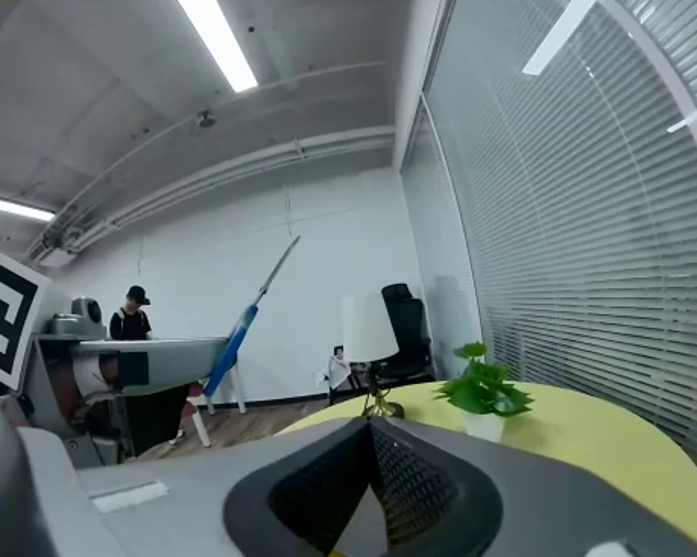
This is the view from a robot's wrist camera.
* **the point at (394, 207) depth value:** 8.2 feet
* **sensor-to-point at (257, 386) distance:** 8.2 feet
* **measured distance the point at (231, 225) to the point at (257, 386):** 6.5 feet
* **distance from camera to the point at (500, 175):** 2.5 feet
